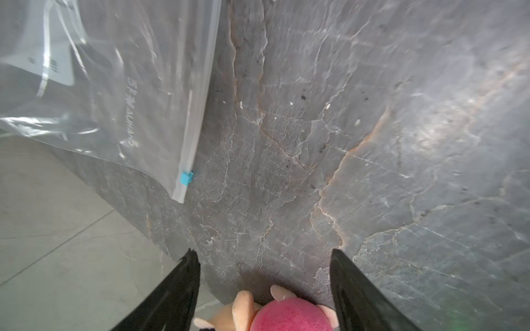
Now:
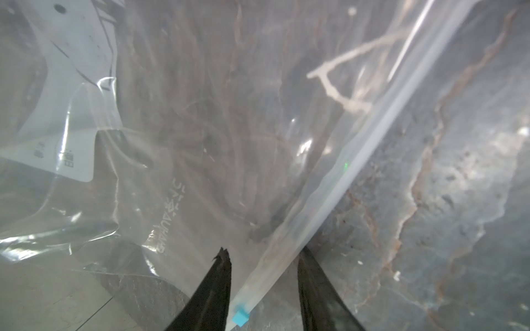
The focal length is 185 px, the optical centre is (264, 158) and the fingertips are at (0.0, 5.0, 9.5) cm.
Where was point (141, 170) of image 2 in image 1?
[105, 73]
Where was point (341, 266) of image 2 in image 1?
[216, 109]
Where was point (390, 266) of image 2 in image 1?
[236, 99]
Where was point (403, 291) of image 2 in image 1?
[246, 115]
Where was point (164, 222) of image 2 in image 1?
[128, 116]
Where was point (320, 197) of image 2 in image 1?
[201, 61]
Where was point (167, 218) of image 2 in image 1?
[130, 112]
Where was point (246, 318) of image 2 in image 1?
[187, 177]
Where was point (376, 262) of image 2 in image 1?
[230, 98]
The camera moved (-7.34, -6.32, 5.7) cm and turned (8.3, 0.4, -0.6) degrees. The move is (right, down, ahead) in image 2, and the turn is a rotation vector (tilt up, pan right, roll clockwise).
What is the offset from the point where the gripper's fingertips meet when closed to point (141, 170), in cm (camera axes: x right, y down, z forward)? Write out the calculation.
In image 1: (105, 73)
Lens distortion: small, but non-square pixels can throw off triangulation
Depth by eye ≈ 12.9 cm
Right of the camera = (x - centre x) × depth / focal length = (141 - 264) × 12.9 / 185 = -8.6 cm
Down from the camera = (y - centre y) × depth / focal length = (170 - 158) × 12.9 / 185 = 0.8 cm
From the fingertips = (right, down, depth) - fingertips = (-8.6, 0.8, 12.9) - (0.0, 5.0, 9.5) = (-8.6, -4.2, 3.4) cm
Between the fingers? no
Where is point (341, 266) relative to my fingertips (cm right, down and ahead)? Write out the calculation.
In image 1: (216, 109)
Lens distortion: small, but non-square pixels can throw off triangulation
Depth by eye ≈ 8.8 cm
Right of the camera ≈ 3.6 cm
Down from the camera ≈ 4.9 cm
From the fingertips = (right, down, depth) - fingertips = (3.6, 4.9, 8.8) - (0.0, 5.0, 9.5) = (3.6, -0.1, -0.7) cm
Between the fingers? maybe
